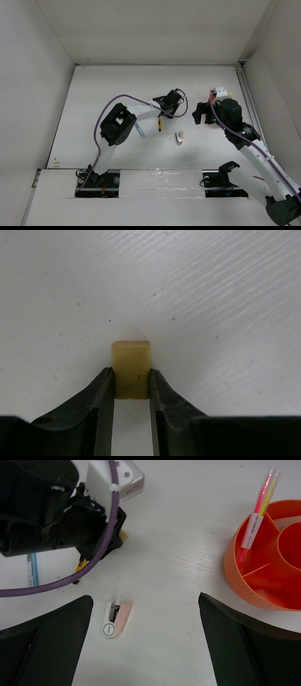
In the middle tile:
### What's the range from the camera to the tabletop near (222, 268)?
13.4 centimeters

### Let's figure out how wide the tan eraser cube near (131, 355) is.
2.0 centimeters

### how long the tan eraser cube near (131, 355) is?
3.4 centimeters

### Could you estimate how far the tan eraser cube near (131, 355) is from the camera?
13.7 centimeters

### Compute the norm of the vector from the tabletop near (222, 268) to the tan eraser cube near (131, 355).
6.9 centimeters

